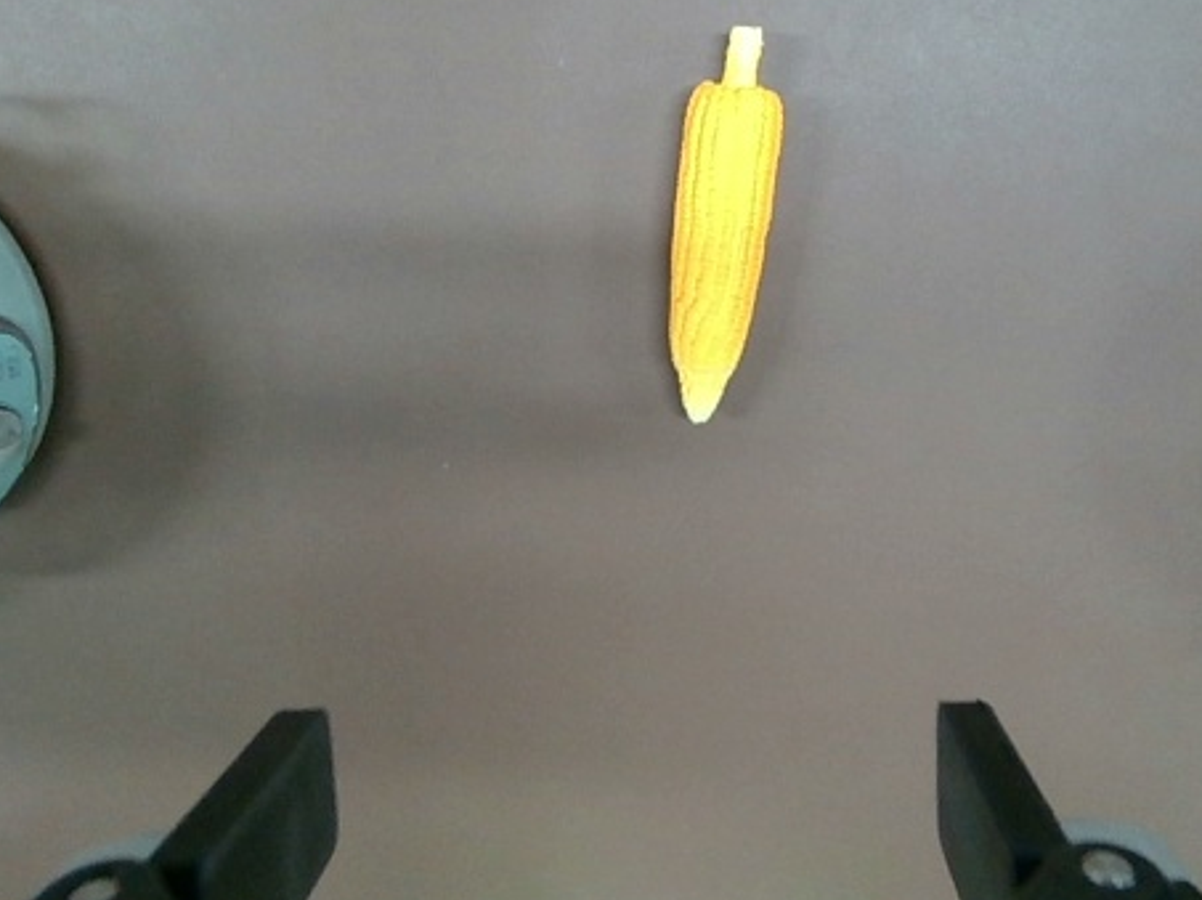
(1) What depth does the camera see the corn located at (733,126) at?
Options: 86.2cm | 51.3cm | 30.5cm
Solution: 51.3cm
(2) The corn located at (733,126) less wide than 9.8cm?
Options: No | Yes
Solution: Yes
